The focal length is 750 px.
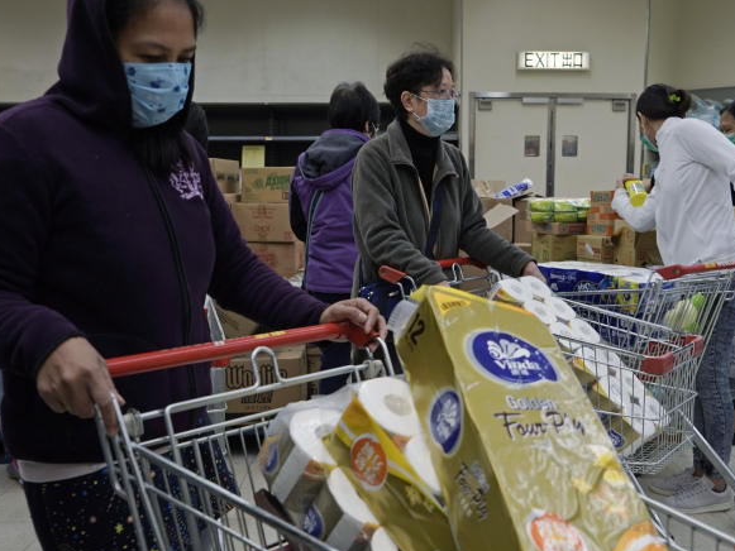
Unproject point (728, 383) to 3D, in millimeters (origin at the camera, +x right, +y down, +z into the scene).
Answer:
(1464, 439, 2914)

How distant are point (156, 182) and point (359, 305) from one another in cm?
39

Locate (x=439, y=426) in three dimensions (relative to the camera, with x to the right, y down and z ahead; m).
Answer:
(0.09, 0.19, 0.91)

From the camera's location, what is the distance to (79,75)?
123 cm

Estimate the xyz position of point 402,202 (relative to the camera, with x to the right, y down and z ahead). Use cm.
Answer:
(12, -24, 251)

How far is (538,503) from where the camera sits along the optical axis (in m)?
0.80

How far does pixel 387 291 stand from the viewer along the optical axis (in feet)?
8.17

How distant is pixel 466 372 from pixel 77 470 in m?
0.68

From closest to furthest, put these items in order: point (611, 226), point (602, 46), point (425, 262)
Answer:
point (425, 262), point (611, 226), point (602, 46)

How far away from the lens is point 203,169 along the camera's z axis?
4.73 feet

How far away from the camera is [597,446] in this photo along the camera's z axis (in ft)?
2.94

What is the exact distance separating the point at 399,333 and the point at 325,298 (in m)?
2.15

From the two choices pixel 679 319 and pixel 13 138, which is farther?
pixel 679 319

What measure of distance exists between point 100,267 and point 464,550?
700 millimetres

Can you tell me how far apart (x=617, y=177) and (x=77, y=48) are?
27.3ft

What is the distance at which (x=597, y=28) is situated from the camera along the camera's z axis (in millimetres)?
8554

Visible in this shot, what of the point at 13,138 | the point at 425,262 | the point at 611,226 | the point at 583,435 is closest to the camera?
the point at 583,435

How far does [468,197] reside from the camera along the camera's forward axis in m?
2.67

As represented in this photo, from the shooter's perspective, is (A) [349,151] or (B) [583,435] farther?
(A) [349,151]

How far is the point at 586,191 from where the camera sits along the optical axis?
884 cm

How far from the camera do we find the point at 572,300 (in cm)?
232

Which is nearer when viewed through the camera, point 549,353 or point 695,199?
point 549,353

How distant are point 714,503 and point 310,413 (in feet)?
8.44
